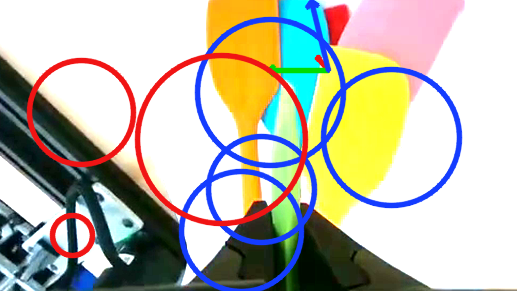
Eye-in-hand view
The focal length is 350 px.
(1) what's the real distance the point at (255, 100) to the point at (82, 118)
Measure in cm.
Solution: 14.3
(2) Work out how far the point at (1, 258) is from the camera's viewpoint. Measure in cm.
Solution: 145.7
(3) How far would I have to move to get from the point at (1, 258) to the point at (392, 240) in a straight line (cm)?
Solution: 178.4
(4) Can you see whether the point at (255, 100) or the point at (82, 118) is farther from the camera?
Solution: point at (82, 118)
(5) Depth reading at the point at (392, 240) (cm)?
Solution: 22.1
